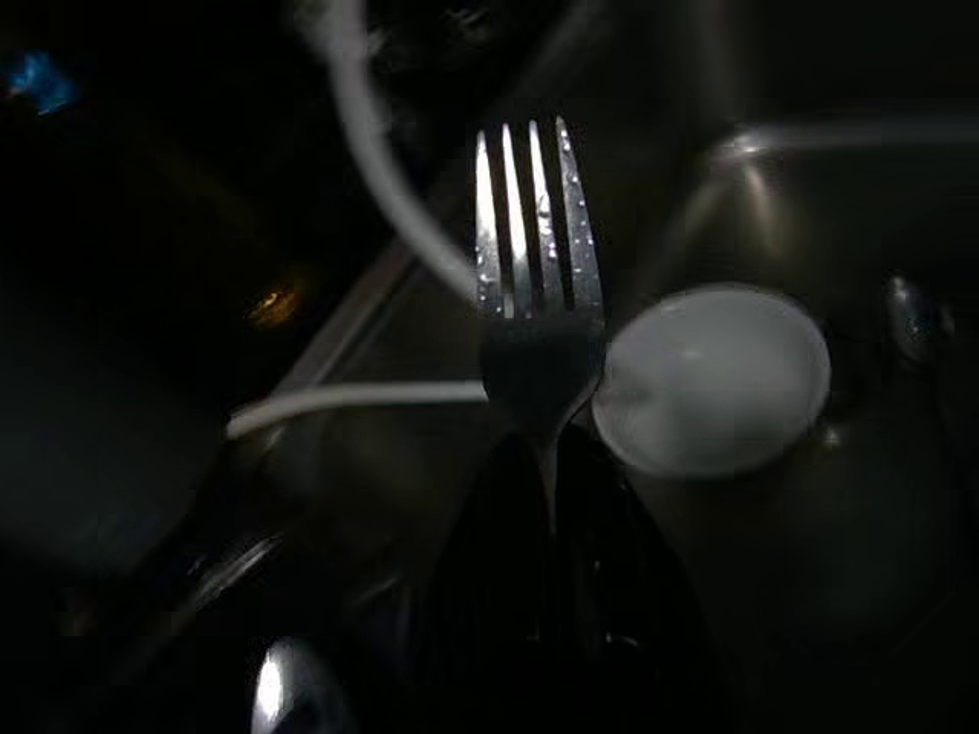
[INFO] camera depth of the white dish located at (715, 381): 43.0 cm
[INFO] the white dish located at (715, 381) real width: 15.4 cm
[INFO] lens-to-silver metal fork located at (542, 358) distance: 11.0 cm
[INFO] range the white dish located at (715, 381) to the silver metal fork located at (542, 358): 35.0 cm
